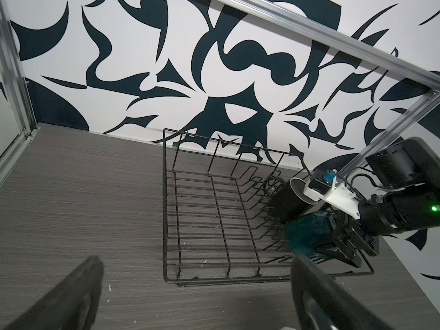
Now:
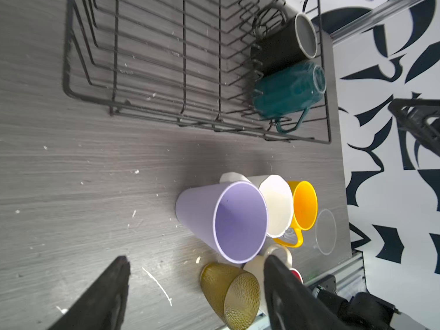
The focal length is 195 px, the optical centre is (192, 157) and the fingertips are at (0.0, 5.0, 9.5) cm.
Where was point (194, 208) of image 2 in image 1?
out of view
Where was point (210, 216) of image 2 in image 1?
out of view
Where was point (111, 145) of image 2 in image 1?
[179, 312]
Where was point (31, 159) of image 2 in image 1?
out of view
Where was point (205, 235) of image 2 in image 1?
out of view
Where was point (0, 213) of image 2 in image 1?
out of view
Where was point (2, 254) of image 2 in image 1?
out of view
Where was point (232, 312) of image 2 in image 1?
out of view
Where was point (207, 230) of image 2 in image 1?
out of view
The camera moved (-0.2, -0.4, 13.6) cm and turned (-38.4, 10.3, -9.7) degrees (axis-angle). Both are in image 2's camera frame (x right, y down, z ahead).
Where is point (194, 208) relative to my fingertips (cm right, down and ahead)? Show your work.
Same point in image 1: out of view, so can't triangulate
Depth by eye: about 25.5 cm
Right of the camera: about 0.2 cm
Down from the camera: about 6.3 cm
Offset = (right, down, depth) - fingertips = (0.2, 6.3, 25.5) - (0.0, 5.0, 9.5) = (0.2, 1.3, 16.0) cm
Would the fingertips close on that exact spot? no
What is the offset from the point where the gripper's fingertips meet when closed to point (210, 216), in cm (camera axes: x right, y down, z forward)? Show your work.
Same point in image 1: out of view, so can't triangulate
Depth by eye: about 21.1 cm
Right of the camera: about 1.9 cm
Down from the camera: about 5.9 cm
Offset = (right, down, depth) - fingertips = (1.9, 5.9, 21.1) - (0.0, 5.0, 9.5) = (1.9, 0.9, 11.6) cm
Would the fingertips close on that exact spot? no
